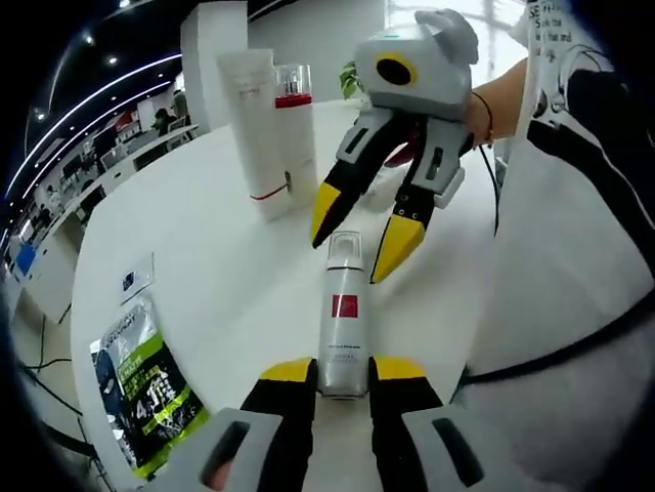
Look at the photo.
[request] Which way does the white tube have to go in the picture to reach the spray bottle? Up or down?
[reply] down
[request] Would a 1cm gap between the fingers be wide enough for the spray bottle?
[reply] nope
